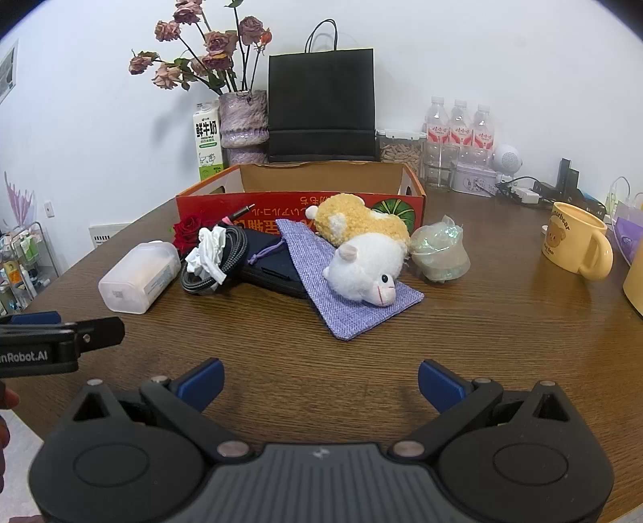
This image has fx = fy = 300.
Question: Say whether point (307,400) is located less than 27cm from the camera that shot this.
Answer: yes

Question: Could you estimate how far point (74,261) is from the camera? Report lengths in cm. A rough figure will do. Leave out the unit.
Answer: 123

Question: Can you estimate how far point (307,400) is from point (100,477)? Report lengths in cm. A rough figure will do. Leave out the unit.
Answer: 16

